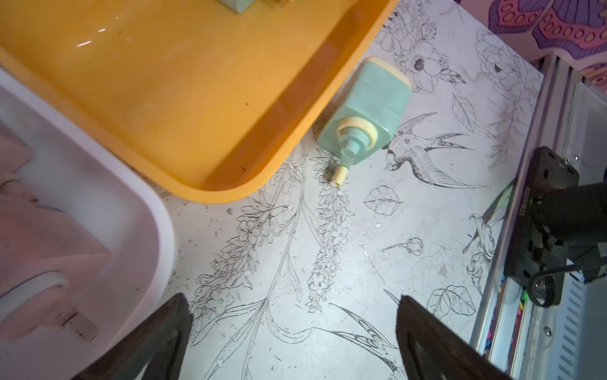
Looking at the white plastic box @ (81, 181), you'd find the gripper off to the right in this shot.
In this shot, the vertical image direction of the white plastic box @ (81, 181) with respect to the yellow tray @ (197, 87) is down.
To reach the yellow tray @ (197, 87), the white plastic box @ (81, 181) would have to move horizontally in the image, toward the right.
